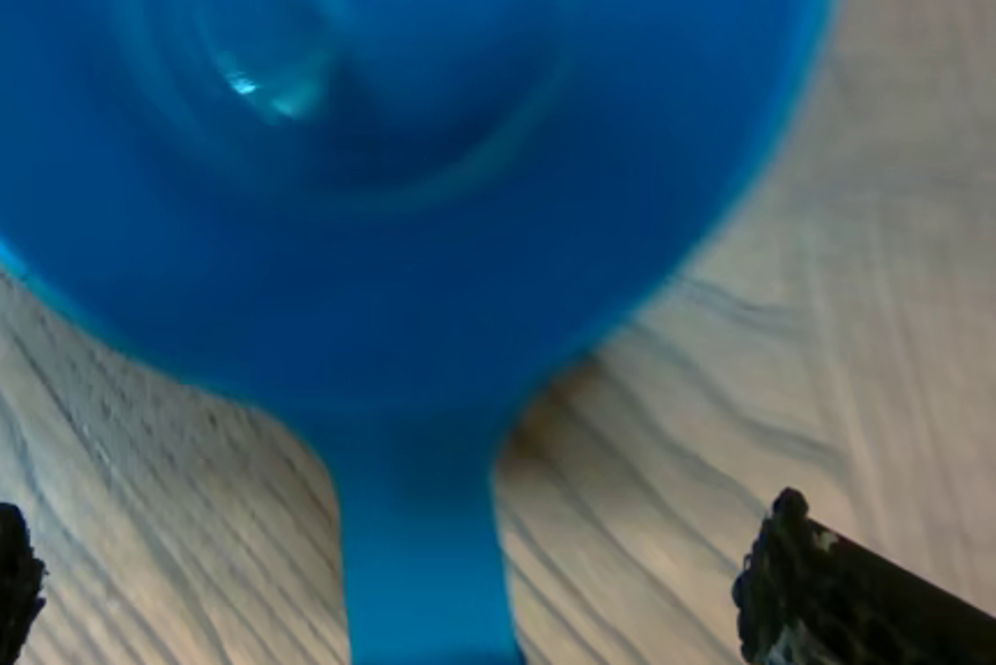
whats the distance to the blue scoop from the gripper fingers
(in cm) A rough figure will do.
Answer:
7 centimeters
